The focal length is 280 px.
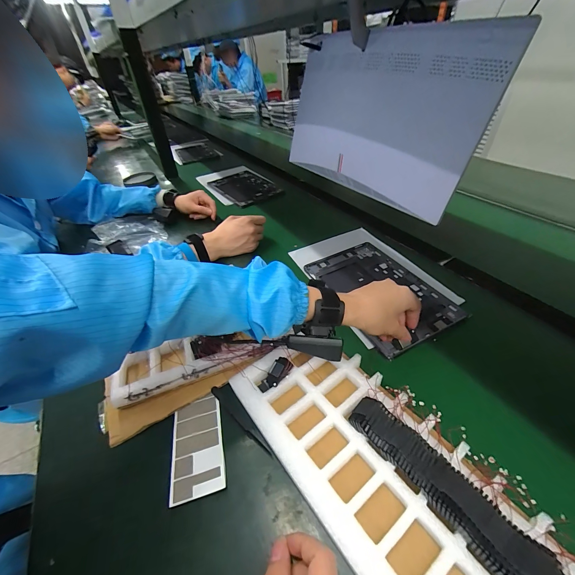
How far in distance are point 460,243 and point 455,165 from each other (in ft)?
0.907

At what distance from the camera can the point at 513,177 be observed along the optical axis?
81.7 centimetres

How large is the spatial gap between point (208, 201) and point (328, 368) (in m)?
0.549

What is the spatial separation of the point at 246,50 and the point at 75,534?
8.615 ft

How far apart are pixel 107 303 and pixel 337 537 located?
0.277 meters

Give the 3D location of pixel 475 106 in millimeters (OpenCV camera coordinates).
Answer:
(281, -270, 413)

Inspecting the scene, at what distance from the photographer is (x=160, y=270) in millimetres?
275

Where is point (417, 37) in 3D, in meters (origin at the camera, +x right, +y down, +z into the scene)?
(0.196, -0.376, 0.418)

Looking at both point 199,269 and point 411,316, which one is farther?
point 411,316

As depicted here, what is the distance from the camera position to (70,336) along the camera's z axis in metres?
0.205

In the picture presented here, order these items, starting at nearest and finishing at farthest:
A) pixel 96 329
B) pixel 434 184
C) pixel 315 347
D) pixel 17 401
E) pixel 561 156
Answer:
pixel 96 329, pixel 17 401, pixel 315 347, pixel 434 184, pixel 561 156

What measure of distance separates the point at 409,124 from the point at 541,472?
1.705 ft

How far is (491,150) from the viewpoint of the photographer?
1.941m

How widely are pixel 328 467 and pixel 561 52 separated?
2170 mm

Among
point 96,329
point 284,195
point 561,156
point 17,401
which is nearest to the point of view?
point 96,329

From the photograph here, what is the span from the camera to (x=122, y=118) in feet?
7.203

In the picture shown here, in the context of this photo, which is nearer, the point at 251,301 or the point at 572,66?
the point at 251,301

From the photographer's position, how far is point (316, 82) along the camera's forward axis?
642 mm

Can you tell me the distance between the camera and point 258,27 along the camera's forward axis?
1095mm

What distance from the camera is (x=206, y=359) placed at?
14.87 inches

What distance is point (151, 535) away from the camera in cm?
26.9

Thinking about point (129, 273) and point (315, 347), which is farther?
point (315, 347)

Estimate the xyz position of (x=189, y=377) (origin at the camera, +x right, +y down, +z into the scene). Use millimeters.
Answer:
(-131, 120, 371)
